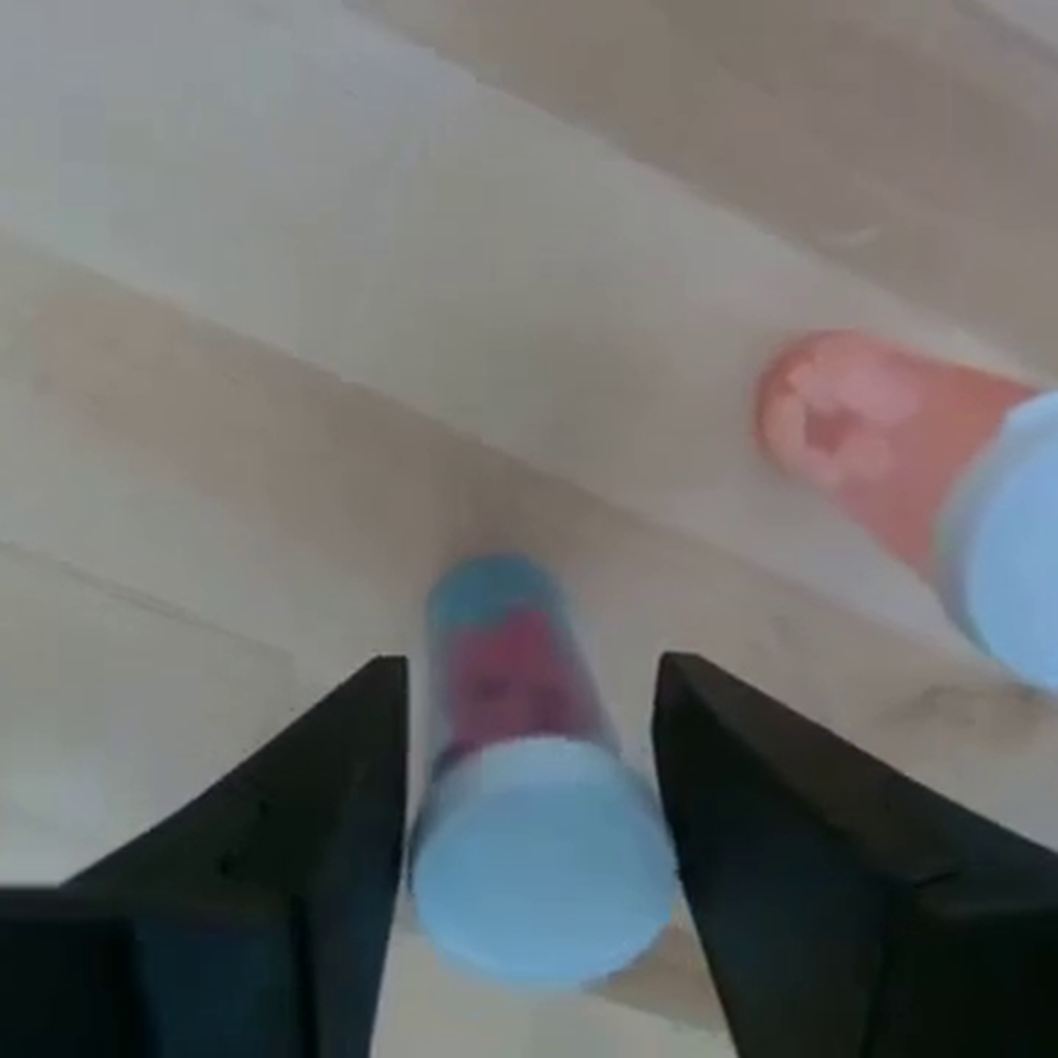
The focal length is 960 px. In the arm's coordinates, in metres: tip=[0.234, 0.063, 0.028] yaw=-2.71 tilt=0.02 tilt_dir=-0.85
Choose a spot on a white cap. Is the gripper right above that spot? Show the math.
White cap: at (451, 853)
Going straight down, the gripper lands at: (540, 691)
Offset right in the image ≈ -0.010 m
Offset up in the image ≈ -0.001 m
Image right, in the arm's axes = (cos(yaw), sin(yaw)) = (cos(-2.71), sin(-2.71)) = (-0.908, -0.418)
Image up, in the arm's axes = (-sin(yaw), cos(yaw)) = (0.418, -0.908)
Move = offset right * image right + offset up * image up = -0.010 * (-0.908, -0.418) + (-0.001) * (0.418, -0.908) = (0.009, 0.005) m
Goal = tip + move = (0.234, 0.063) + (0.009, 0.005) = (0.243, 0.068) m
Length of the move = sqrt(0.009^2 + 0.005^2) = 0.010 m
Lined up (within 0.02 m)? 0.010 < 0.02, so yes
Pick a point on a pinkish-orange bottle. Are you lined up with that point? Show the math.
Pinkish-orange bottle: at (1024, 504)
Going straight down, the gripper lands at: (540, 691)
Offset right in the image ≈ 0.039 m
Offset up in the image ≈ 0.028 m
Image right, in the arm's axes = (cos(yaw), sin(yaw)) = (cos(-2.71), sin(-2.71)) = (-0.908, -0.418)
Image up, in the arm's axes = (-sin(yaw), cos(yaw)) = (0.418, -0.908)
Move = offset right * image right + offset up * image up = 0.039 * (-0.908, -0.418) + 0.028 * (0.418, -0.908) = (-0.024, -0.042) m
Goal = tip + move = (0.234, 0.063) + (-0.024, -0.042) = (0.210, 0.021) m
Length of the move = sqrt((-0.024)^2 + (-0.042)^2) = 0.048 m
Lined up (within 0.02 m)? 0.048 >= 0.02, so no
